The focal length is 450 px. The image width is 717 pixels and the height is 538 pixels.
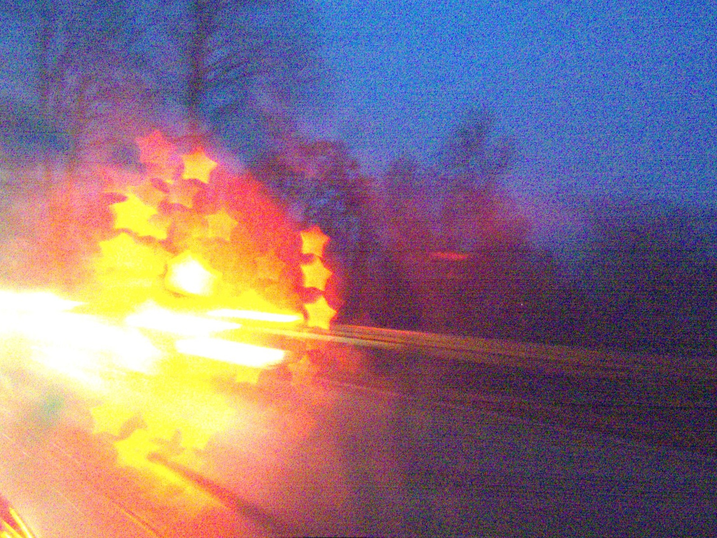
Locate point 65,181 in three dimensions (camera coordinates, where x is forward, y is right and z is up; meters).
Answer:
(22.87, -15.43, 4.47)

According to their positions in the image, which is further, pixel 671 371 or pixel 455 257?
pixel 455 257

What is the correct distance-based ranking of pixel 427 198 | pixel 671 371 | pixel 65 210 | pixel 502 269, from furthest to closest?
pixel 427 198 > pixel 502 269 > pixel 671 371 > pixel 65 210

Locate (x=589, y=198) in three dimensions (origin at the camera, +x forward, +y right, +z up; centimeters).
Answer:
(2780, 1399, 417)

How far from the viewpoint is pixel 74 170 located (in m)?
25.5

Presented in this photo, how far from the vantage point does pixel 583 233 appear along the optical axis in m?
45.0

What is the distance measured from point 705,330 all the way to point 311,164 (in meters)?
30.0

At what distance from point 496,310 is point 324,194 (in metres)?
29.0

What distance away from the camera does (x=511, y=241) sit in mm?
43860

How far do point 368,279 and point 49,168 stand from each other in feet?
113

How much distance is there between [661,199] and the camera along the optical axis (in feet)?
88.1

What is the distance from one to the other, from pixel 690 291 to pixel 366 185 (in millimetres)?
31574

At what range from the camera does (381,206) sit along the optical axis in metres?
46.3

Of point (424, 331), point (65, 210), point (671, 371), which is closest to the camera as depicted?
point (424, 331)

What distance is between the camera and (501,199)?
43531mm

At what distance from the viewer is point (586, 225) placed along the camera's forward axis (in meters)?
42.7

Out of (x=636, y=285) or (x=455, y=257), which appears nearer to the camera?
(x=636, y=285)

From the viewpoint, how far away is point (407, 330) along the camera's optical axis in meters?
6.50

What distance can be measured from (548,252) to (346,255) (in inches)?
1209

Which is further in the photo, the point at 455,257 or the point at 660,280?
the point at 455,257

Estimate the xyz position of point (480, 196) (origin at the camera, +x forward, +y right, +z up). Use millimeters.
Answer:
(44898, 12040, 7029)

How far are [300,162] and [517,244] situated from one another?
1726 inches

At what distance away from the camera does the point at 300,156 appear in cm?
230
